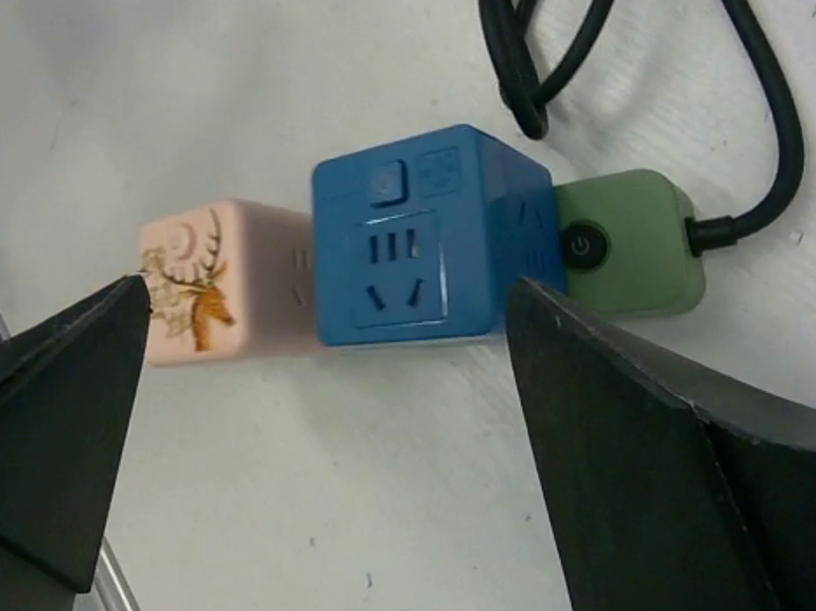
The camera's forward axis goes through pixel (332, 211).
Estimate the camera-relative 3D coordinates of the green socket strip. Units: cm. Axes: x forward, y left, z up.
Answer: [22.2, -9.4, -0.4]
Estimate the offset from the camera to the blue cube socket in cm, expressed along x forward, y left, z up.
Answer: [19.3, -2.8, -0.2]
